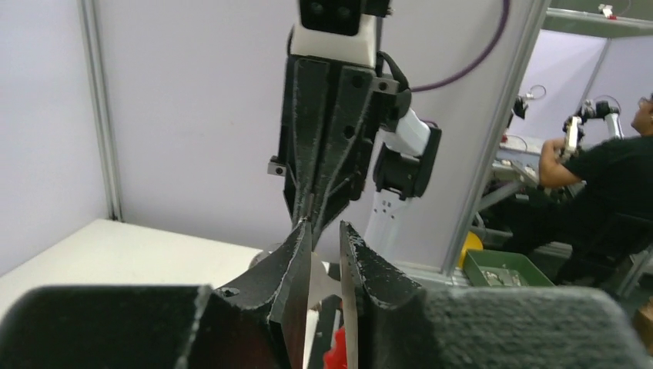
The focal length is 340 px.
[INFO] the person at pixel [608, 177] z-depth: 5 feet
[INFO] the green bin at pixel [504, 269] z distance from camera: 3 feet
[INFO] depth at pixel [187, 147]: 3 feet
